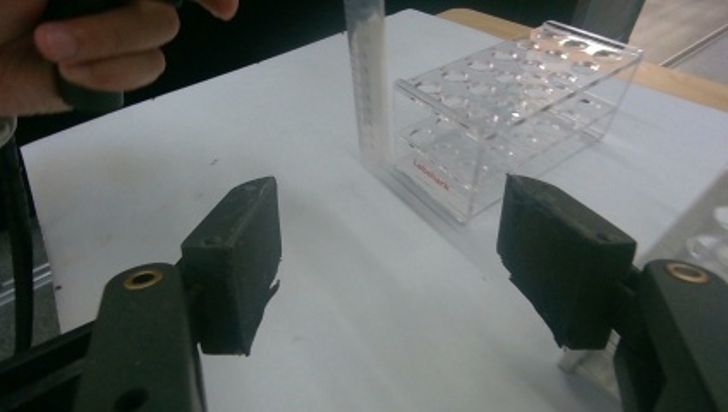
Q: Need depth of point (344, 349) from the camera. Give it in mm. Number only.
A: 196
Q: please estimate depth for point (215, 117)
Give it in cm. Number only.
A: 36.3
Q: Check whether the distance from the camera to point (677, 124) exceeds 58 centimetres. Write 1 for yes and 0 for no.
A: 0
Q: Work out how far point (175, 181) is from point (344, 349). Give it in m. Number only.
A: 0.200
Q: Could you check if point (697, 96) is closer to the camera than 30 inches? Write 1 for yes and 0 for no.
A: 1
